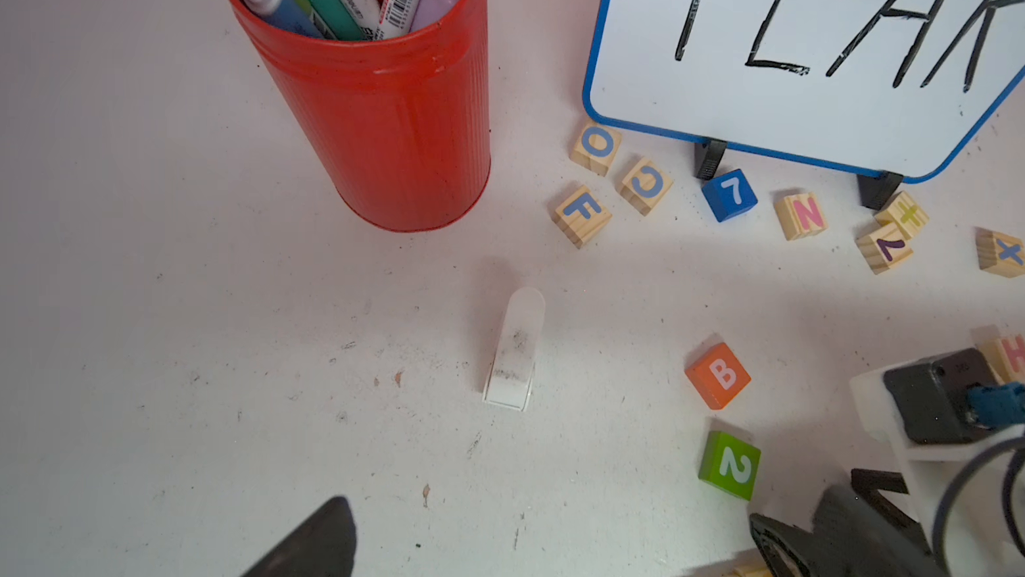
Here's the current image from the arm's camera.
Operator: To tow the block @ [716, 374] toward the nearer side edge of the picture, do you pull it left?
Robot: no
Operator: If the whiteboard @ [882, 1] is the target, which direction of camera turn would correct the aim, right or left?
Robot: right
